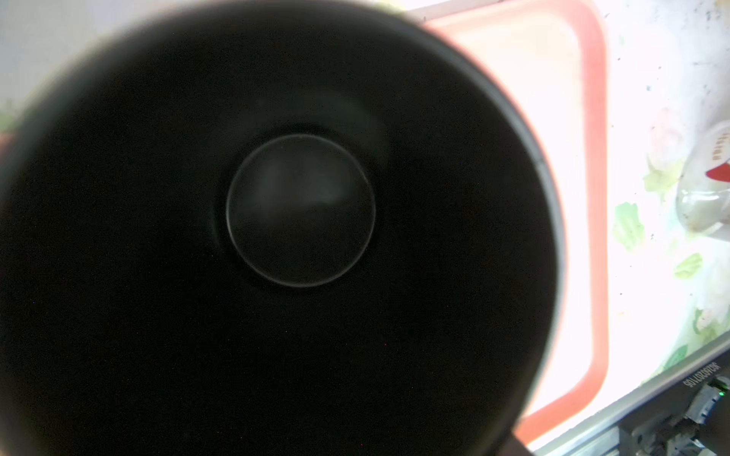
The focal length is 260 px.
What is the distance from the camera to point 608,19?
15.2 centimetres

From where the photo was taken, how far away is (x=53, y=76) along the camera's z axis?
97 millimetres

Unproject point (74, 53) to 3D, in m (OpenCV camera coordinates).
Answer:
(-0.108, -0.060, 0.098)

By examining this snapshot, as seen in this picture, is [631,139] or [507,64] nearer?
[507,64]

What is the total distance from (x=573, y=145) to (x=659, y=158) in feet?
0.284

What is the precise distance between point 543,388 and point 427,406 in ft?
0.675

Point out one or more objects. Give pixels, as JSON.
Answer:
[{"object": "black cup", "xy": [300, 209]}]

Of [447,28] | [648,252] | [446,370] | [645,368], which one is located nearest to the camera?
[446,370]

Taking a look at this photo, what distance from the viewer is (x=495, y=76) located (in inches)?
5.45

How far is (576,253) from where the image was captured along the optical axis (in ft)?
0.586

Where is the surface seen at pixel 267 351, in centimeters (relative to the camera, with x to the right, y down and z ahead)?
(-2.9, 4.1, 8.5)

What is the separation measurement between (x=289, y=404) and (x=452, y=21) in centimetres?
16.0

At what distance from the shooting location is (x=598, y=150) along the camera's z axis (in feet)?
0.513

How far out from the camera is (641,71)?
0.165 meters

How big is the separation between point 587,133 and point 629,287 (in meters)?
0.135

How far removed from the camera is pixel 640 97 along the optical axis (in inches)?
6.67

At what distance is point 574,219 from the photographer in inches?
6.76

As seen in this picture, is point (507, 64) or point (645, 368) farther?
point (645, 368)
